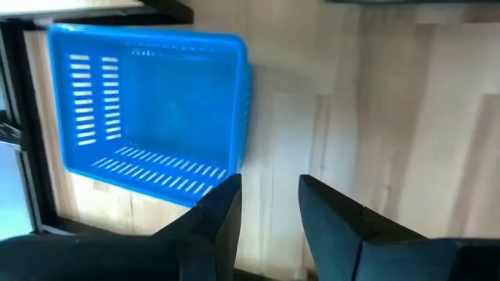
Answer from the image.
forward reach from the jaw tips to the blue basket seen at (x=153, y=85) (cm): 13.6
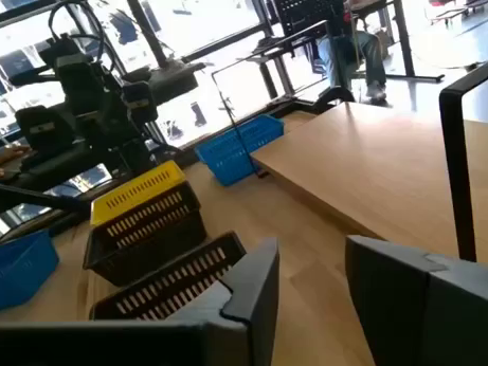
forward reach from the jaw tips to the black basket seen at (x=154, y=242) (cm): 28.4
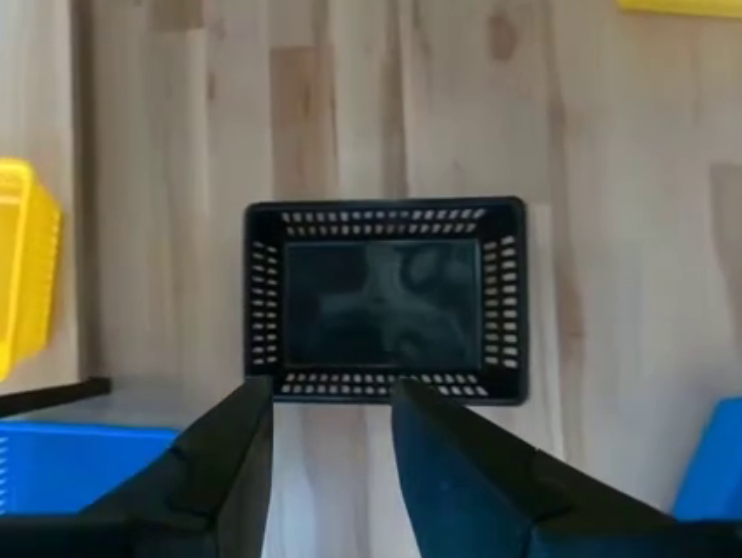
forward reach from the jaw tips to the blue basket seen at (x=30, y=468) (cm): 23.0
